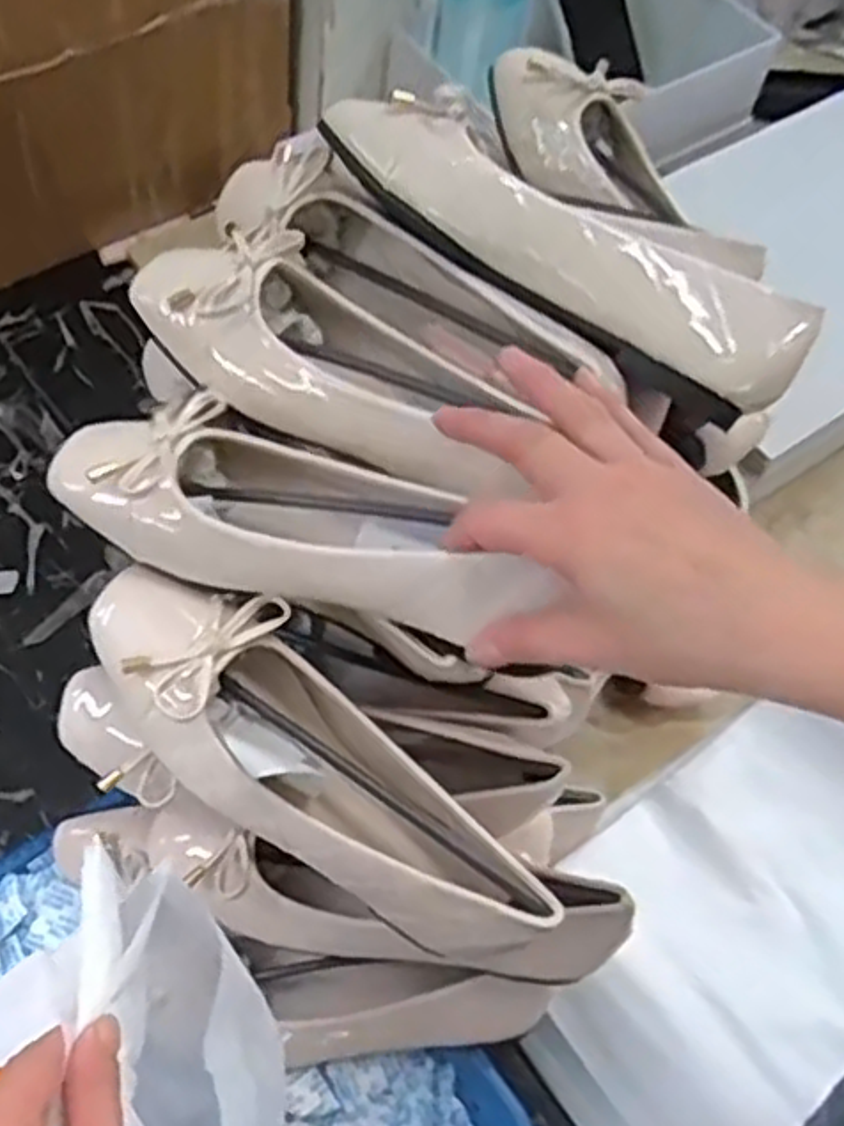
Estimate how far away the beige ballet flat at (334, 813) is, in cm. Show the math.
Edges: (124, 570), (479, 953)
True size ~ 23.8 cm
Size in pixels = sqrt((479 - 124)**2 + (953 - 570)**2) = 522 px
Focal length ~ 1060 px
Distance = focal length * true size / size in pixels = 1060 * 23.8 / 522 = 48.3 cm
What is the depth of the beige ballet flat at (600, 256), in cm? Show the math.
Edges: (326, 110), (791, 383)
True size ~ 25.2 cm
Size in pixels = sqrt((791 - 326)**2 + (383 - 110)**2) = 539 px
Distance = focal length * true size / size in pixels = 1060 * 25.2 / 539 = 49.6 cm
